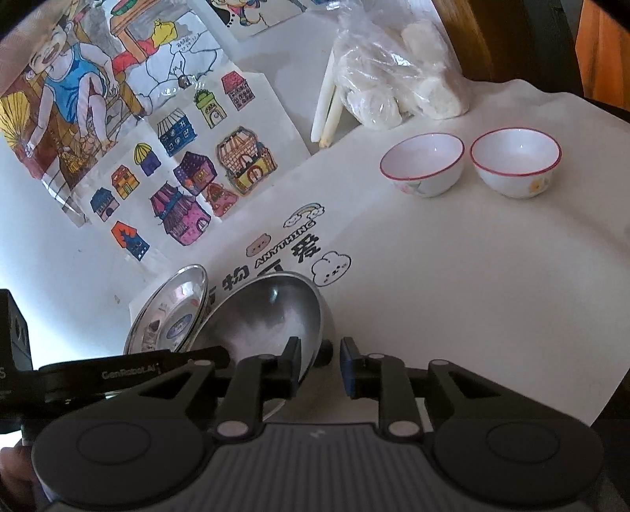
| lens-to-point at <401, 385> distance | 7.8 cm |
| the point at <438, 286> distance to camera | 20.0 cm |
| distance from camera to the point at <431, 34> | 29.9 cm |
| distance camera to the point at <284, 133> | 44.0 cm |
| the point at <570, 270>/the point at <372, 141> farther from lens | The point at <372, 141> |
| measured distance the point at <98, 203> to the point at <570, 270> | 59.3 cm |
